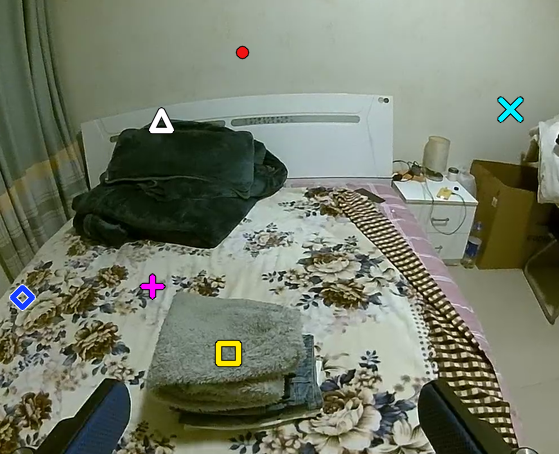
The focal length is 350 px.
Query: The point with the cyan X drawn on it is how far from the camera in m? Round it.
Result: 1.8
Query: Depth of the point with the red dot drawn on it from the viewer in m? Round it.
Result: 1.8
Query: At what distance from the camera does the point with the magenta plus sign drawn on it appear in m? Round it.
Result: 1.2
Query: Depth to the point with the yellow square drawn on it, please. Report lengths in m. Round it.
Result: 0.6
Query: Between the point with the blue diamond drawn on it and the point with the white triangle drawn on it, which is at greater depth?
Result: point with the white triangle drawn on it
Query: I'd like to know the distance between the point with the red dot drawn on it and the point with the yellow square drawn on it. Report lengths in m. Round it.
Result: 1.7
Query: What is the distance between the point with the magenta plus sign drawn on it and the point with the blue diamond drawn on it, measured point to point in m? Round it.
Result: 0.6
